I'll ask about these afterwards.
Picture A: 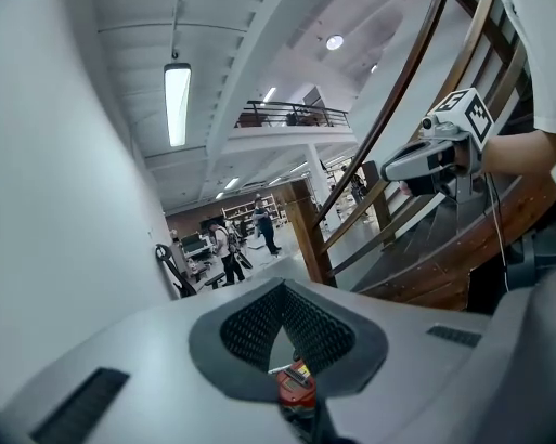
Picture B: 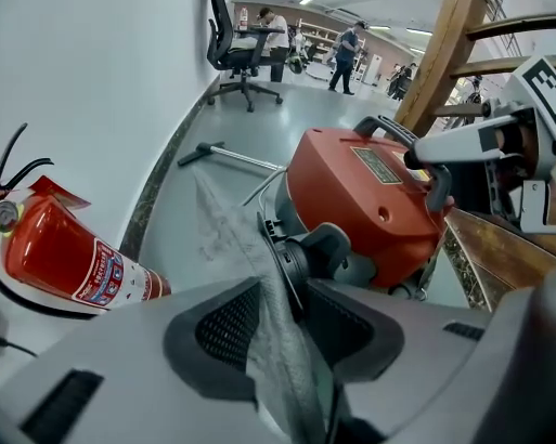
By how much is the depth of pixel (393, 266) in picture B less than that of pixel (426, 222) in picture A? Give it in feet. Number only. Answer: 4.1
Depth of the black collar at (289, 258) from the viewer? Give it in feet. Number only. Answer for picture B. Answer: 0.4
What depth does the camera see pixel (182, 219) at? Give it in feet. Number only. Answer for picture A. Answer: 18.9
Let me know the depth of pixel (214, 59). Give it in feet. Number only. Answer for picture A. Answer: 3.3
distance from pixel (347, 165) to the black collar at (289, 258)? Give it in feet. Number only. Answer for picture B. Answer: 0.3
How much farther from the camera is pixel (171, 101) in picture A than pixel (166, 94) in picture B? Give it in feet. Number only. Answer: 1.4
